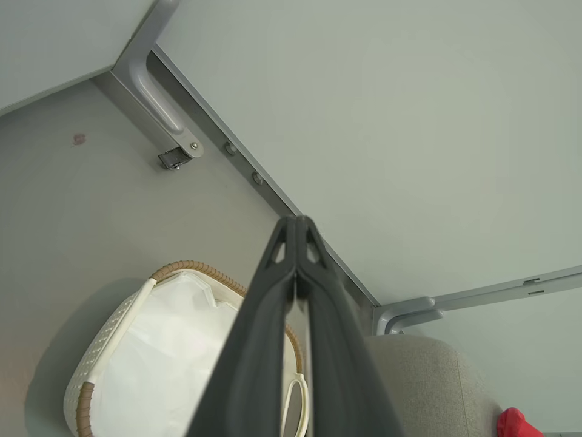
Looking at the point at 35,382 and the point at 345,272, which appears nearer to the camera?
the point at 35,382

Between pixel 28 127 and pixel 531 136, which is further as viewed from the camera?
pixel 531 136

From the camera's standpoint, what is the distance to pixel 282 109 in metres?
0.59

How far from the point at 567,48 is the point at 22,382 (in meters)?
0.86

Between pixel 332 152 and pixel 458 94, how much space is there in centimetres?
24.9

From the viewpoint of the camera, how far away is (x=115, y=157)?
0.52m

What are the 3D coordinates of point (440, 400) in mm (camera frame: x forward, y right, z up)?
(503, 254, -309)

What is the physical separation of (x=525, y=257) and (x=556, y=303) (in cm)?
20.1

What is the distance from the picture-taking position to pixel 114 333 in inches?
11.20

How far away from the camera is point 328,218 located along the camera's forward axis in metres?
0.75

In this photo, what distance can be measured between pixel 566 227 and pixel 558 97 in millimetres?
303

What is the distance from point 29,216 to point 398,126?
616 millimetres

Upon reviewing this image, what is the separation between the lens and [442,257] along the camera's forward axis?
74.8cm

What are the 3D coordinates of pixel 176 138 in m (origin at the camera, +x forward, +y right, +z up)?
(0.545, -0.213, 0.151)

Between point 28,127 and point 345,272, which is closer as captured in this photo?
point 28,127

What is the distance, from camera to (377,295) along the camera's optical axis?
0.91 meters

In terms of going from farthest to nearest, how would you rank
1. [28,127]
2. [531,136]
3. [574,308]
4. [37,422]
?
[574,308]
[531,136]
[28,127]
[37,422]

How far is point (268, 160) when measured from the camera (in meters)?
0.68

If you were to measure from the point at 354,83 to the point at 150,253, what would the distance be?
0.47 meters

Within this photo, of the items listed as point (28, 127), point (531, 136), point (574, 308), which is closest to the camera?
point (28, 127)

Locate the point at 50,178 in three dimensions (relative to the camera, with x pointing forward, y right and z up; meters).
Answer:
(0.426, -0.359, 0.060)

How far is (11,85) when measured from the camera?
1.022 ft

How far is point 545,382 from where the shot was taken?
991mm
